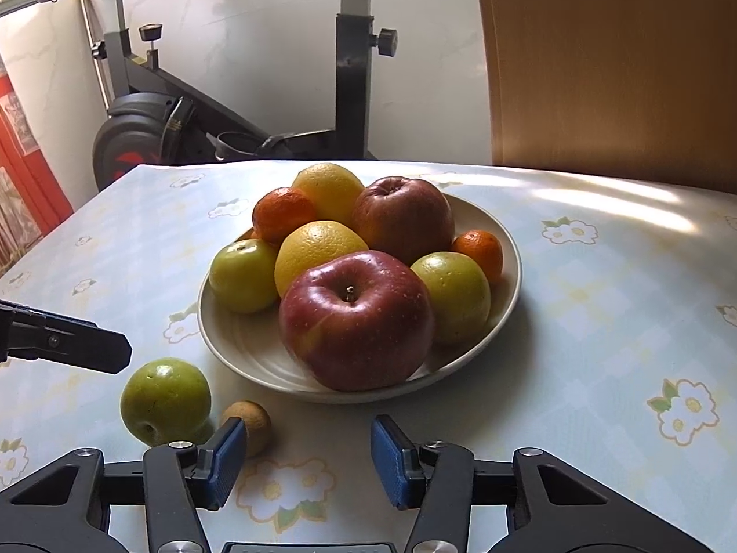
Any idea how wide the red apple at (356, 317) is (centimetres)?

6.3

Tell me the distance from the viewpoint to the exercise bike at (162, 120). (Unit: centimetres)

89.3

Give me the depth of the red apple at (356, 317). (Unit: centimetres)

16.6

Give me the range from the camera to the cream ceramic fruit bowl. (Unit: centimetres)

25.6

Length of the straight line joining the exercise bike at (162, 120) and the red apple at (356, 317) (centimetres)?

93.9

